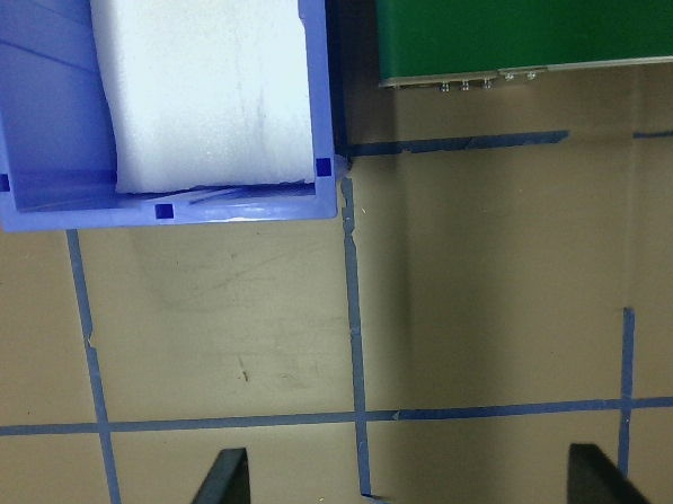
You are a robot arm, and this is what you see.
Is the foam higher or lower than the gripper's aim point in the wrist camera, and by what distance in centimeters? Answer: up 17.6 cm
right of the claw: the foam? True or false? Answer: false
